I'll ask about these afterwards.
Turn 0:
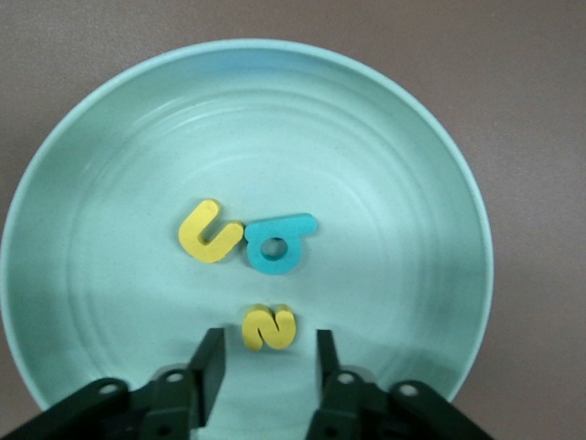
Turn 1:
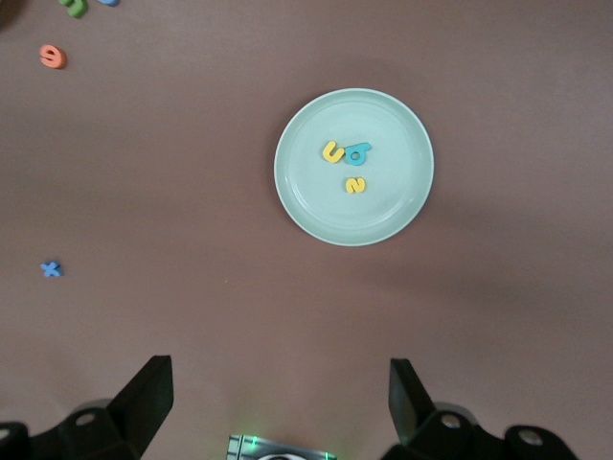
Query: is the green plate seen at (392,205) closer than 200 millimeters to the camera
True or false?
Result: False
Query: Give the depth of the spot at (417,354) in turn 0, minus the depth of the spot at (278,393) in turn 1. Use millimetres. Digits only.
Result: -455
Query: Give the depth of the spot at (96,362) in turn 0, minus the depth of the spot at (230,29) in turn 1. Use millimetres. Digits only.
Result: -283
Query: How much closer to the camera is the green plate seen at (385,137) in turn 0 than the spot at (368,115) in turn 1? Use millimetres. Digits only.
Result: 309
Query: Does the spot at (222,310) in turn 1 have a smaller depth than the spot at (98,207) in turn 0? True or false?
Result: False
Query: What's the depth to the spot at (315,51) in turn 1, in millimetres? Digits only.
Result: 444
